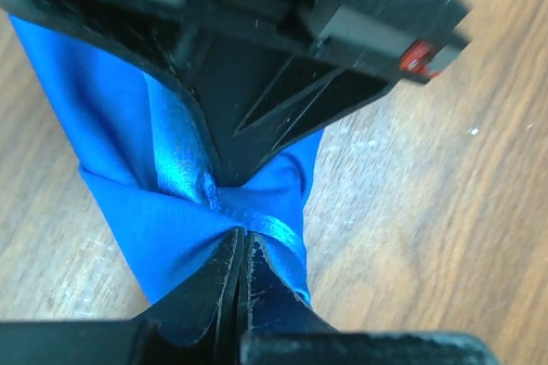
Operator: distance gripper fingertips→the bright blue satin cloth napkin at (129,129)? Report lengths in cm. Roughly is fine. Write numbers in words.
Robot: seven centimetres
